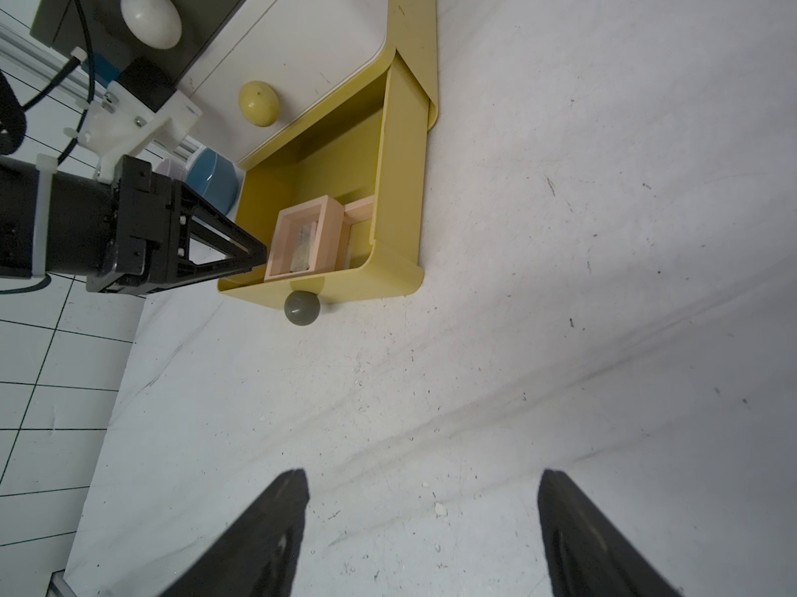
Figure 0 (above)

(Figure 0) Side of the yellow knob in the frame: left.
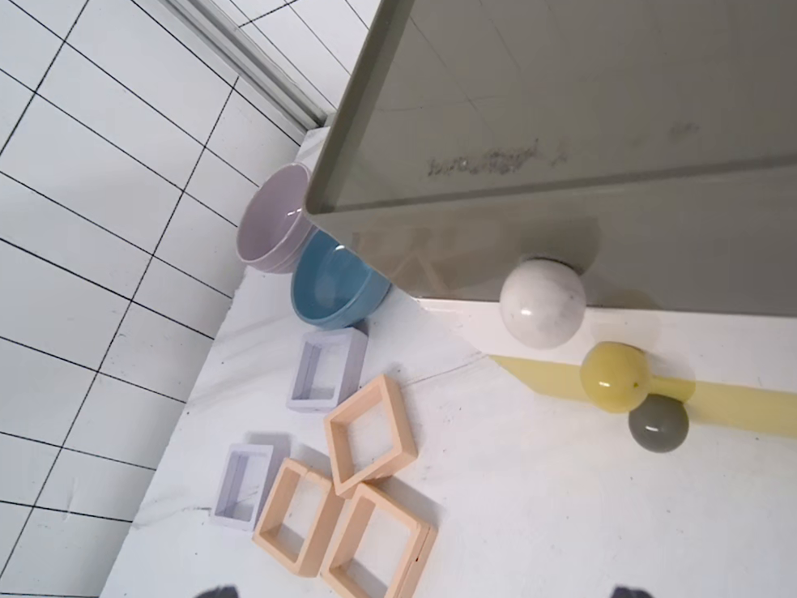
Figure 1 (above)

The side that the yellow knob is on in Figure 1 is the right.
